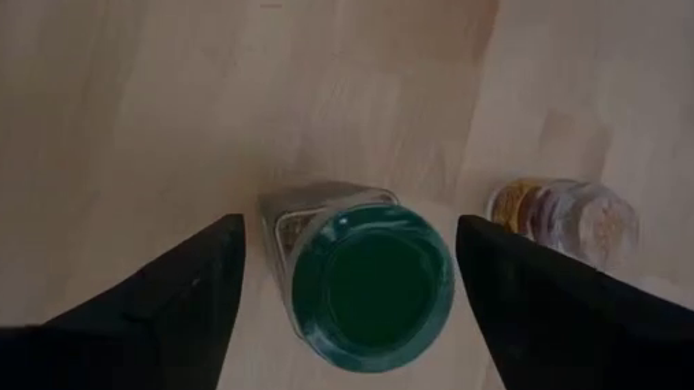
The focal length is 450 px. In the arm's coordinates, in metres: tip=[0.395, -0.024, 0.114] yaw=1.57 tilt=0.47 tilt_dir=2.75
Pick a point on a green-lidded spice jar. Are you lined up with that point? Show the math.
Green-lidded spice jar: at (371, 283)
Going straight down, the gripper lands at: (353, 235)
Gap right in the image ≈ 0.004 m
Gap up in the image ≈ -0.012 m
Image right, in the arm's axes = (cos(yaw), sin(yaw)) = (cos(1.57), sin(1.57)) = (0.001, 1.000)
Image up, in the arm's axes = (-sin(yaw), cos(yaw)) = (-1.000, 0.001)
Move = gap right * image right + gap up * image up = 0.004 * (0.001, 1.000) + (-0.012) * (-1.000, 0.001) = (0.012, 0.004) m
Goal = tip + move = (0.395, -0.024) + (0.012, 0.004) = (0.407, -0.020) m
Length of the move = sqrt(0.012^2 + 0.004^2) = 0.013 m
Lined up (within 0.02 m)? 0.013 < 0.02, so yes
